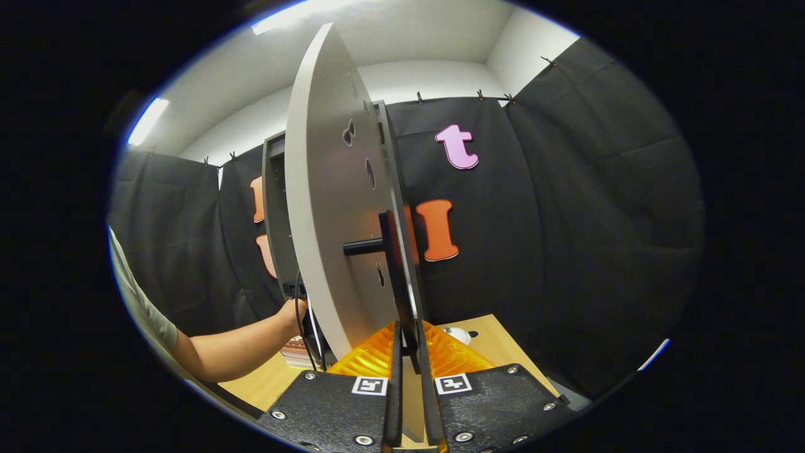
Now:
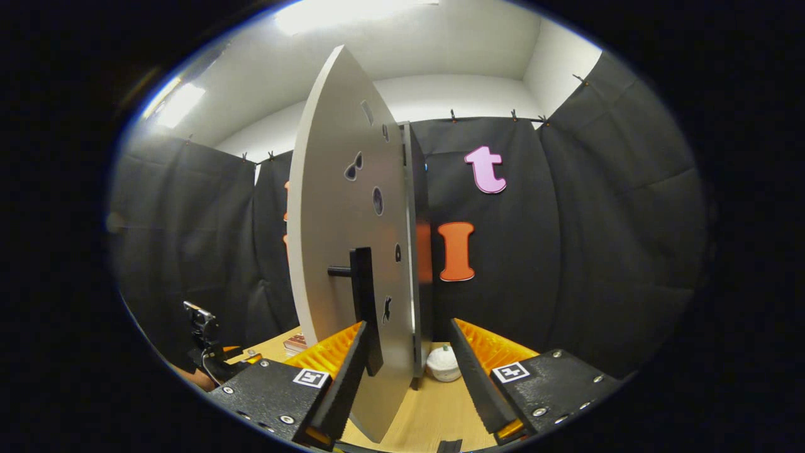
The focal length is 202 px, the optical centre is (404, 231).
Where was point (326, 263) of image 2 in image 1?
[341, 241]
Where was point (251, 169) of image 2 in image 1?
[214, 173]
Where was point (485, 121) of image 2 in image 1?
[452, 101]
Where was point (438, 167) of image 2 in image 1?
[409, 147]
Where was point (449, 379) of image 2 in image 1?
hidden
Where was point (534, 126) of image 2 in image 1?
[501, 104]
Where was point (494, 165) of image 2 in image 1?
[465, 141]
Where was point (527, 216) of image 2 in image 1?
[503, 190]
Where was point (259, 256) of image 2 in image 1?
[234, 263]
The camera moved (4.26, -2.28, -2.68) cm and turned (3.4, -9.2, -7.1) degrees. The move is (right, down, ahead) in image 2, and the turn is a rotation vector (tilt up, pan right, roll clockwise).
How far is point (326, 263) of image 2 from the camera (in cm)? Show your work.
In image 1: (341, 241)
Lens distortion: small
With the camera's turn undone = (341, 241) rotated by (-3.4, 9.2, 7.1) degrees = (373, 247)
Disparity in x = 373 - 326 = 47 px
Pixels from centre = 373 - 404 = -31 px
Depth = (focal length · move right - pixels from centre · move ahead) / disparity = (202 · 4.26 - (-31) · (-2.68)) / 47 = (860.52 - 83.08) / 47 = 777.44 / 47 = 16.5 cm
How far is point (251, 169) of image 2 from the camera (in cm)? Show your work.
In image 1: (214, 173)
Lens distortion: too large to triangulate
Depth ≈ 95.7 cm
